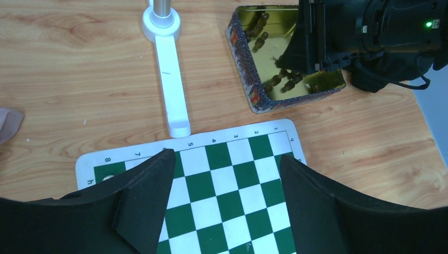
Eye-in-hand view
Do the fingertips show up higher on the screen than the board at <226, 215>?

Yes.

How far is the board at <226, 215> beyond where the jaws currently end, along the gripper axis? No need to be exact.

3cm.

